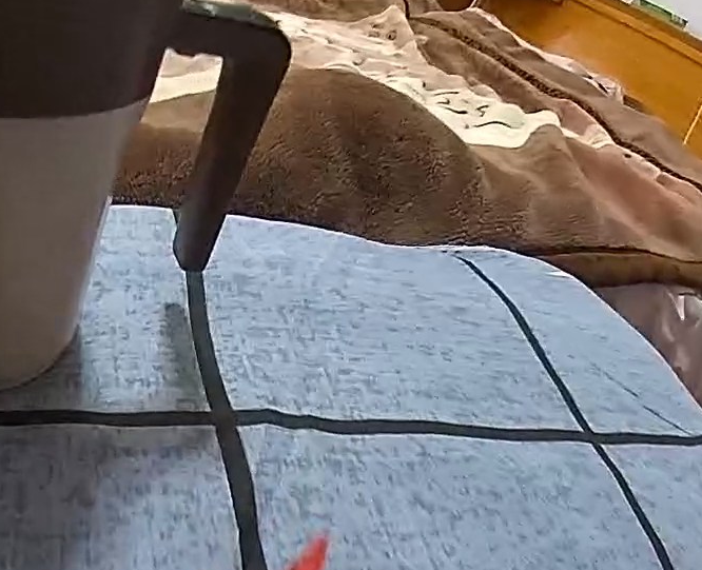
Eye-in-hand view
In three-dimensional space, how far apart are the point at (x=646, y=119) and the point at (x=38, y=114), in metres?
About 1.527 m, straight-line.
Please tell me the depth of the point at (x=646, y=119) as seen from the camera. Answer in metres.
Looks like 1.397 m.
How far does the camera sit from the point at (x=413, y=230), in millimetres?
Looks like 518 mm.
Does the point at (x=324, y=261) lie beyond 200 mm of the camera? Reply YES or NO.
YES
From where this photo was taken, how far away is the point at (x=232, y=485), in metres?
Close to 0.171 m.
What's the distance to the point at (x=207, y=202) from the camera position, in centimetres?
It's 20.6 cm away.
